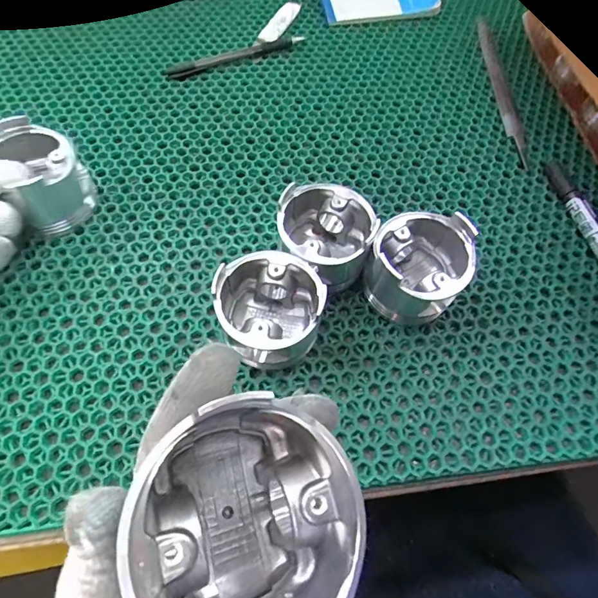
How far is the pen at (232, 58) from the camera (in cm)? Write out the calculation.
Edge pixels: (165, 76), (303, 37)
Real size across the line of sight ≈ 15.4 cm
Size in the image = √((303 - 165)² + (76 - 37)²) = 143 px
Focal length ≈ 420 px
Depth = focal length · real size / size in the image = 420 · 15.4 / 143 = 45.2 cm
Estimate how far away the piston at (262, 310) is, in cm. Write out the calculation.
Edge pixels: (269, 250), (269, 370)
Real size across the line of sight ≈ 8.3 cm
Size in the image = 370 - 250 = 120 px
Depth = focal length · real size / size in the image = 420 · 8.3 / 120 = 29.1 cm
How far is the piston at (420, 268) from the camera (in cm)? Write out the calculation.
Edge pixels: (364, 268), (476, 268)
Real size across the line of sight ≈ 8.2 cm
Size in the image = 476 - 364 = 112 px
Depth = focal length · real size / size in the image = 420 · 8.2 / 112 = 30.7 cm
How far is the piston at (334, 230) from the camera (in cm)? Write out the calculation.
Edge pixels: (330, 183), (330, 292)
Real size across the line of sight ≈ 8.2 cm
Size in the image = 292 - 183 = 109 px
Depth = focal length · real size / size in the image = 420 · 8.2 / 109 = 31.6 cm
